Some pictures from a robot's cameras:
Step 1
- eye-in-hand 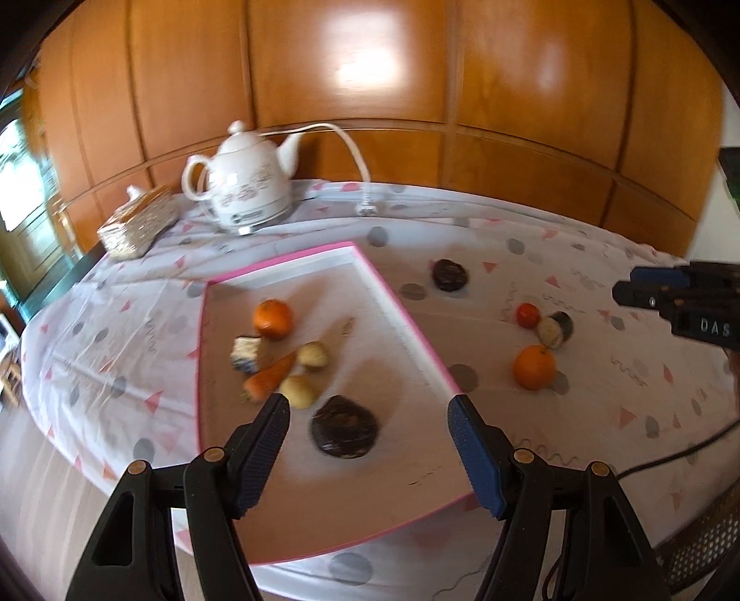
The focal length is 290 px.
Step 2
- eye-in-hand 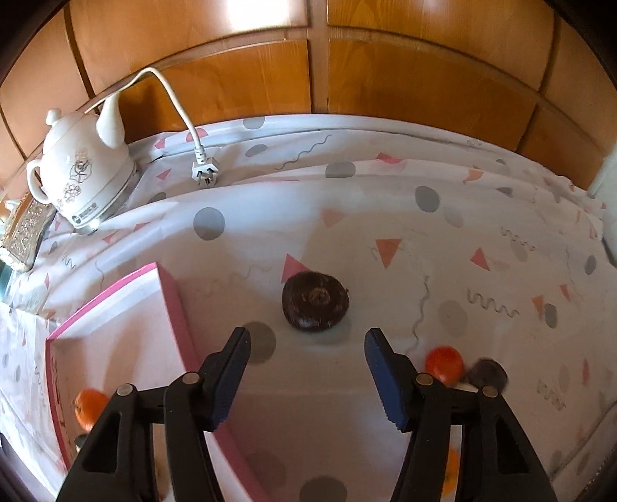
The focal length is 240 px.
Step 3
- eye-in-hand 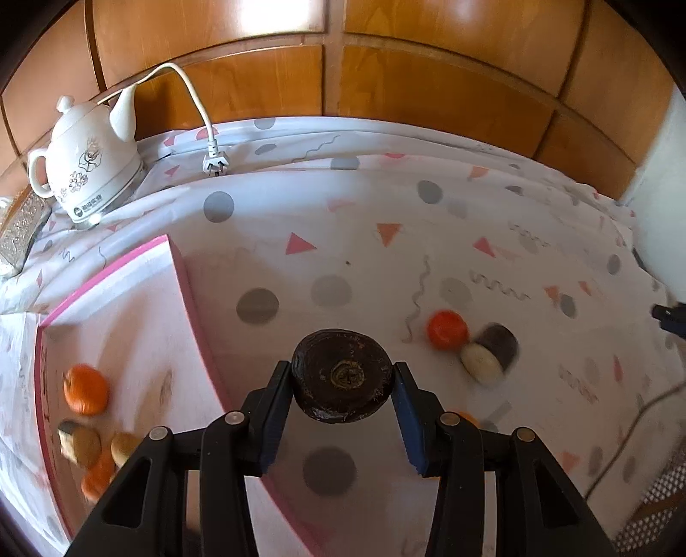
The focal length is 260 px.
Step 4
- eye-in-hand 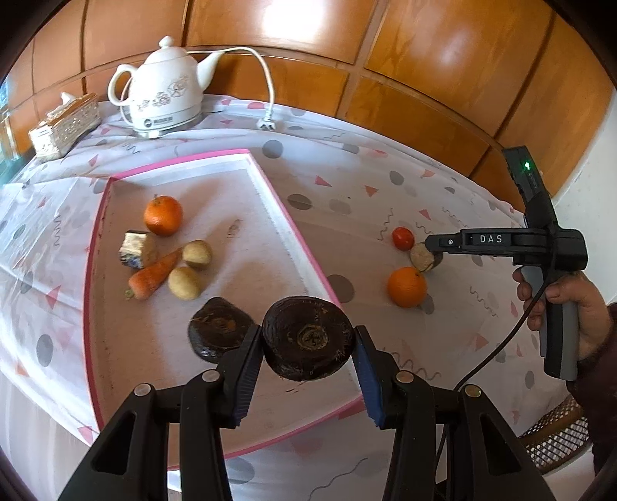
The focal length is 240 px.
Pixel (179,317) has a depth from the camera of 164 mm.
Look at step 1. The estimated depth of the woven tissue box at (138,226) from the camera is 417 mm.
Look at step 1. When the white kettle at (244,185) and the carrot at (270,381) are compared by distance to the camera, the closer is the carrot.
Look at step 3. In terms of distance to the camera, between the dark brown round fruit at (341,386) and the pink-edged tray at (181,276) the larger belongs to the pink-edged tray.
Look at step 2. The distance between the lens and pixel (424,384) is 70 mm.
